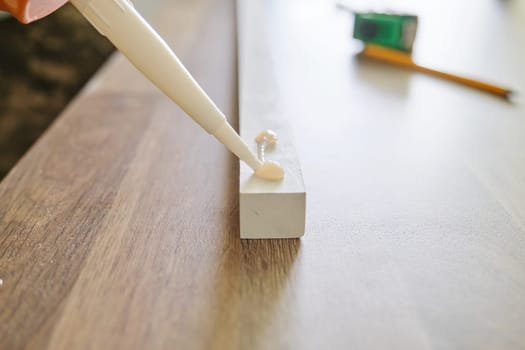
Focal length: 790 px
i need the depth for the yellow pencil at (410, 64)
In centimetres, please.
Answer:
74.5
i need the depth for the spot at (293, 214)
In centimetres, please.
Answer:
50.2
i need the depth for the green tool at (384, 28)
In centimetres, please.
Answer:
76.3
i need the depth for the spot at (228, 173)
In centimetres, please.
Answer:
57.3
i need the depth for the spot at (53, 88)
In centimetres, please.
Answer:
97.8
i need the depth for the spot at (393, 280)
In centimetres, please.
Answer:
48.1
